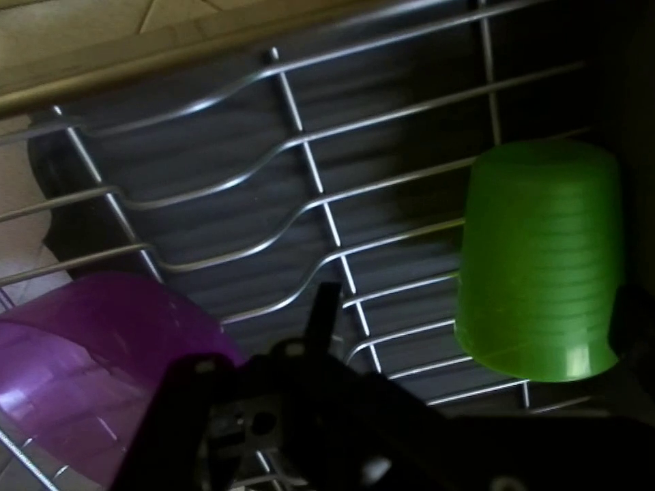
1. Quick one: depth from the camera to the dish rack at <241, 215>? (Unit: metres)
~0.241 metres
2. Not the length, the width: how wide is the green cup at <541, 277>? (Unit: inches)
~2.5 inches
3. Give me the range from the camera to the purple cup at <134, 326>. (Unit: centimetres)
~19.3 centimetres
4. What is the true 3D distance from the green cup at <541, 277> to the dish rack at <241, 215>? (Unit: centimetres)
~14.0 centimetres
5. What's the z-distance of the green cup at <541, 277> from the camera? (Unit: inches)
~7.5 inches
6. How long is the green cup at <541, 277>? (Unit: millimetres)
~99 millimetres
